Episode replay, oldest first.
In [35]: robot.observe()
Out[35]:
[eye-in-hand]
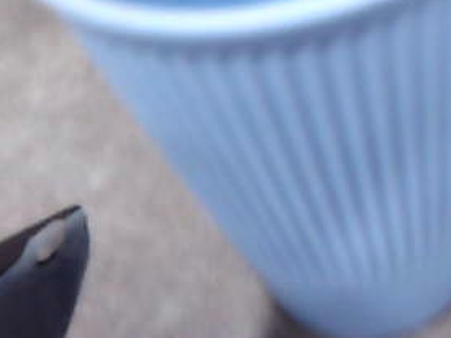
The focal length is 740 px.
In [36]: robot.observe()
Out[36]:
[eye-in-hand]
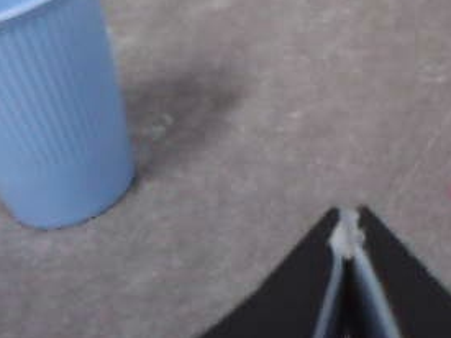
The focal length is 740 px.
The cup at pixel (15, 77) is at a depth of 0.280 m.
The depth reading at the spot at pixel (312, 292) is 0.099 m.
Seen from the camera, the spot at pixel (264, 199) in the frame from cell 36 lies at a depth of 0.325 m.
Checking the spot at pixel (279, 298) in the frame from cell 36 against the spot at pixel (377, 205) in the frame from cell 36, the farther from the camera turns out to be the spot at pixel (377, 205) in the frame from cell 36.
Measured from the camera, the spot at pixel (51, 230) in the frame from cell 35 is 0.124 m away.
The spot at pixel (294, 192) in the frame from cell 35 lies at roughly 0.117 m from the camera.
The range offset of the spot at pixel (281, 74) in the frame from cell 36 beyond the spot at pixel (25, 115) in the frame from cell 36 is 0.107 m.
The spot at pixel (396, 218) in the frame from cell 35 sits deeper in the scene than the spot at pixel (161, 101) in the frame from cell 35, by 0.022 m.
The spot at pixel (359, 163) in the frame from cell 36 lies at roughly 0.328 m from the camera.
